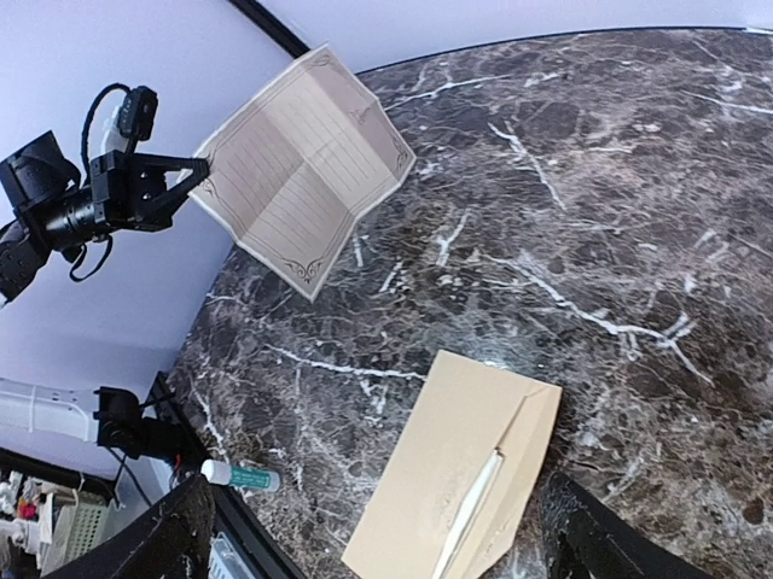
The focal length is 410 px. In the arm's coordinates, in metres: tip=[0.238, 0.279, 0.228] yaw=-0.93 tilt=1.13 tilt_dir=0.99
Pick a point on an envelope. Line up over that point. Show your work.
Envelope: at (443, 512)
Spot straight below the gripper: (565, 502)
Gap right in the picture ≈ -0.096 m
Gap up in the picture ≈ 0.004 m
Picture right, in the arm's axes = (cos(yaw), sin(yaw)) = (cos(-0.93), sin(-0.93)) = (0.598, -0.802)
Picture up, in the arm's axes = (-sin(yaw), cos(yaw)) = (0.802, 0.598)
Move = gap right × picture right + gap up × picture up = -0.096 × (0.598, -0.802) + 0.004 × (0.802, 0.598) = (-0.054, 0.079) m
New position = tip + move = (0.238, 0.279) + (-0.054, 0.079) = (0.184, 0.358) m
Length of the move = √((-0.054)² + 0.079²) = 0.096 m
Lined up already (within 0.02 m)? 0.096 ≥ 0.02, so no
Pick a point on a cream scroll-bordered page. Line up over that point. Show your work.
Cream scroll-bordered page: at (309, 156)
Spot straight below the gripper: (565, 502)
Gap right in the picture ≈ -0.154 m
Gap up in the picture ≈ 0.334 m
Picture right, in the arm's axes = (cos(yaw), sin(yaw)) = (cos(-0.93), sin(-0.93)) = (0.598, -0.802)
Picture up, in the arm's axes = (-sin(yaw), cos(yaw)) = (0.802, 0.598)
Move = gap right × picture right + gap up × picture up = -0.154 × (0.598, -0.802) + 0.334 × (0.802, 0.598) = (0.176, 0.323) m
New position = tip + move = (0.238, 0.279) + (0.176, 0.323) = (0.414, 0.602) m
Length of the move = √(0.176² + 0.323²) = 0.368 m
Lined up already (within 0.02 m)? 0.368 ≥ 0.02, so no
